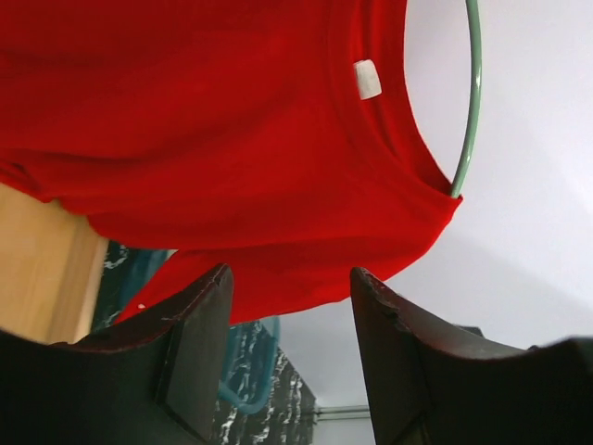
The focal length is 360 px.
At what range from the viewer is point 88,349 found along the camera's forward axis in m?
0.062

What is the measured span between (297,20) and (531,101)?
16.23 inches

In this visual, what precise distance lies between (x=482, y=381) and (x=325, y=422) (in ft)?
3.946

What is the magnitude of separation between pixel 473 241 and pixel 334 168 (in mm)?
473

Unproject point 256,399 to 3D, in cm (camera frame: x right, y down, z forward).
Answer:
(-7.5, 31.0, 64.4)

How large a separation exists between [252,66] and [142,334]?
23.5 centimetres

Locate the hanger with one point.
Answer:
(474,93)

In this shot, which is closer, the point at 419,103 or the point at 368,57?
the point at 368,57

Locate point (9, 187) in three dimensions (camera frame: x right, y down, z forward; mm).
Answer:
(-329, -44, 408)

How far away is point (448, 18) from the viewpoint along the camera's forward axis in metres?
0.443

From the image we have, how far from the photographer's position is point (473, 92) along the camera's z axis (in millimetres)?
253

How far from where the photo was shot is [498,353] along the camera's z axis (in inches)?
2.48

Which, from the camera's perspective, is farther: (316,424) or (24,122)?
(316,424)

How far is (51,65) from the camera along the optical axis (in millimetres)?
317

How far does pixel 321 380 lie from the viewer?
1.016m

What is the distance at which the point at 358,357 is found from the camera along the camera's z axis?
92.0 cm

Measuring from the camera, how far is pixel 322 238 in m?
0.332

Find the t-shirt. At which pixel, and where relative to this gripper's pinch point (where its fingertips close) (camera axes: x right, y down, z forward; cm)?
[205,121], offset (-7.3, -10.4, 14.4)

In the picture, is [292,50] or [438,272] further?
[438,272]
